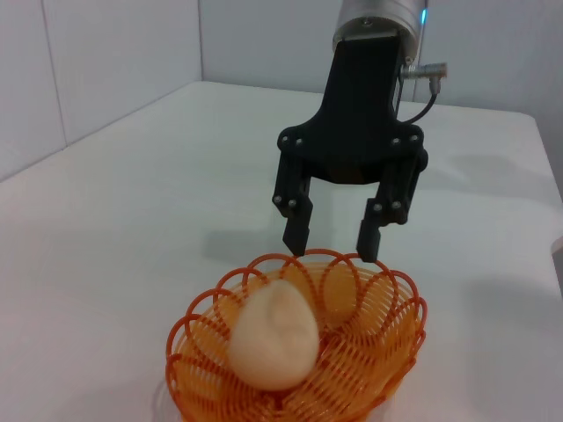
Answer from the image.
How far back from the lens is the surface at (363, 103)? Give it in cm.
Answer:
34.0
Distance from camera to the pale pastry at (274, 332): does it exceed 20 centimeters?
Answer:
yes
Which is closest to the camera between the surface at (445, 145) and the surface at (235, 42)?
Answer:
surface at (445, 145)
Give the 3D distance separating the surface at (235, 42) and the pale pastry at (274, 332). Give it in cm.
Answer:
73.1
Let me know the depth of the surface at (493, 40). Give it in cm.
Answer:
81.8
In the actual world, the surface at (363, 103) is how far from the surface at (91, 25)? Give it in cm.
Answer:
47.7
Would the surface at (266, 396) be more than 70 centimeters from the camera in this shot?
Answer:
no
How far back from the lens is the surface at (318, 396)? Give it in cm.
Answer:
32.7
